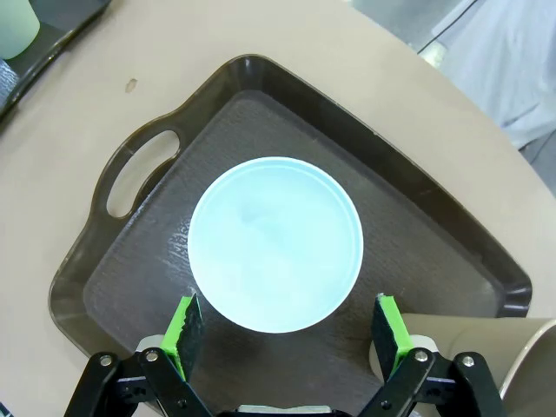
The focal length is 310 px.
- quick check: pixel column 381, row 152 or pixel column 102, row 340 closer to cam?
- It's pixel column 102, row 340.
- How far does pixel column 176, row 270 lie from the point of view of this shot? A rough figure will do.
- It's roughly 236 millimeters from the lens.
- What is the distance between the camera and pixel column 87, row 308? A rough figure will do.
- Close to 221 millimeters.
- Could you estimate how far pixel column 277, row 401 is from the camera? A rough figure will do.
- I'd estimate 227 millimeters.
